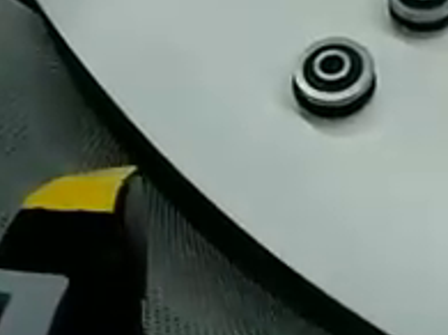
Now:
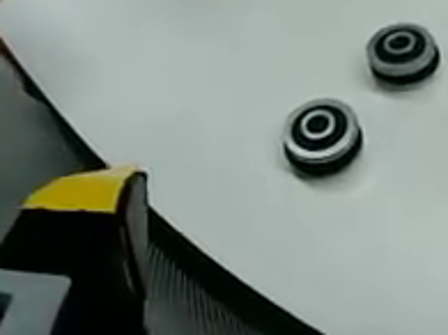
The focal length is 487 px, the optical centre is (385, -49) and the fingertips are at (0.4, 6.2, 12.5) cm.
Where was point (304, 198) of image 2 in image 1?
[311, 142]
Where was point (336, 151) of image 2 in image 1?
[349, 95]
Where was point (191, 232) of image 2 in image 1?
[188, 172]
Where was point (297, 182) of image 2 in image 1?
[305, 124]
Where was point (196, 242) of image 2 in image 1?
[193, 181]
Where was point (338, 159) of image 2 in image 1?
[350, 103]
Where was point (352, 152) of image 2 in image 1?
[365, 98]
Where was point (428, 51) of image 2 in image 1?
out of view
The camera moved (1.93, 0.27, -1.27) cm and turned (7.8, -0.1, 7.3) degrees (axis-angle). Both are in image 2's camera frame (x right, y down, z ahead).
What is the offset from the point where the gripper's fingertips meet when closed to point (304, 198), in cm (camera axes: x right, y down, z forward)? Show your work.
Match in image 1: (311, 142)
Lens distortion: too large to triangulate
Depth by eye ~ 22.9 cm
Right of the camera ~ -4.2 cm
Down from the camera ~ 13.0 cm
Offset = (right, down, depth) - fingertips = (-4.2, 13.0, 22.9) - (0.4, 6.2, 12.5) = (-4.6, 6.8, 10.4) cm
Between the fingers? no
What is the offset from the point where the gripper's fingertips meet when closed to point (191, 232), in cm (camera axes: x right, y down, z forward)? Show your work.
Match in image 1: (188, 172)
Lens distortion: too large to triangulate
Depth by eye ~ 21.4 cm
Right of the camera ~ -10.3 cm
Down from the camera ~ 15.1 cm
Offset = (right, down, depth) - fingertips = (-10.3, 15.1, 21.4) - (0.4, 6.2, 12.5) = (-10.7, 8.9, 8.9) cm
Between the fingers? no
